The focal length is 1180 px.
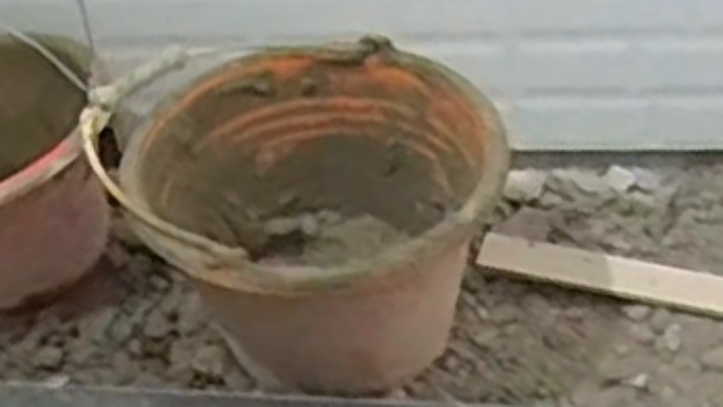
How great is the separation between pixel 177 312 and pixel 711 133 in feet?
1.793

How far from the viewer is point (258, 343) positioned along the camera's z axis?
0.908m

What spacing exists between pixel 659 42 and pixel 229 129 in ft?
1.350

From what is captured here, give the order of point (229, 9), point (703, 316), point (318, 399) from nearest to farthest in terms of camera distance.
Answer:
point (318, 399), point (703, 316), point (229, 9)

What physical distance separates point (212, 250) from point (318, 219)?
10.74 inches

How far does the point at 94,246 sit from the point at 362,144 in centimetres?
26.6

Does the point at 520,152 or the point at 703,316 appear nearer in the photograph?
the point at 703,316

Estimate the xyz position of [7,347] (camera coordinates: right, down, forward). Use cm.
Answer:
(-30.9, 12.6, 104.2)

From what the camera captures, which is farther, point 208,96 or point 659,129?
point 659,129

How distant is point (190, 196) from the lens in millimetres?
961

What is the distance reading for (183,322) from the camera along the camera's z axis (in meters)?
1.045

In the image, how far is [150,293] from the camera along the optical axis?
1.078 m

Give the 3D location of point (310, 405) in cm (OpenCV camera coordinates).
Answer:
(-3.8, 15.0, 87.3)

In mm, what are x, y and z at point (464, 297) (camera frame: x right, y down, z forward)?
(92, 84, 1046)

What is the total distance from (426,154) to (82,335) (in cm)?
34.3

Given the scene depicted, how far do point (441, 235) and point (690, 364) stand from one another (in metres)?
0.282

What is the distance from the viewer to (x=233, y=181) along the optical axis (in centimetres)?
103.9

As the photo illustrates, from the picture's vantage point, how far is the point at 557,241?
107.7 centimetres

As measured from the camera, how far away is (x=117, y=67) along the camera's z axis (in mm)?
1168

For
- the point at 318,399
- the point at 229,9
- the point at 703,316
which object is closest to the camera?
the point at 318,399

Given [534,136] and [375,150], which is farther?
[534,136]

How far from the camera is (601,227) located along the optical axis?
3.689ft

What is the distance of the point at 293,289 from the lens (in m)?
0.788
